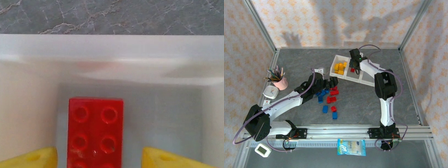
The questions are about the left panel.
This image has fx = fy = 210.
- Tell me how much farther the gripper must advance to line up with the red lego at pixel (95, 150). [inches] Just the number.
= 0.5
